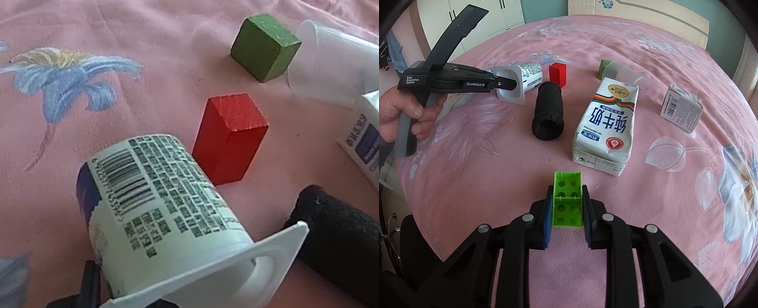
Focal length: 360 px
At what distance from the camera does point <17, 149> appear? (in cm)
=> 15.3
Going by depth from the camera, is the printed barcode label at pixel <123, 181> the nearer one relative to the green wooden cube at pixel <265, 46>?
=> Yes
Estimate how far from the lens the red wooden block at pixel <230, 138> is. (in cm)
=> 14.2
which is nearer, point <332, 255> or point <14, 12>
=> point <332, 255>
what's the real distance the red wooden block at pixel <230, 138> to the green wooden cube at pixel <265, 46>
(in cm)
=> 9.0
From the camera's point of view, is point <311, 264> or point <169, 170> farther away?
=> point <311, 264>
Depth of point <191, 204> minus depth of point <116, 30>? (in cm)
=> -11.4
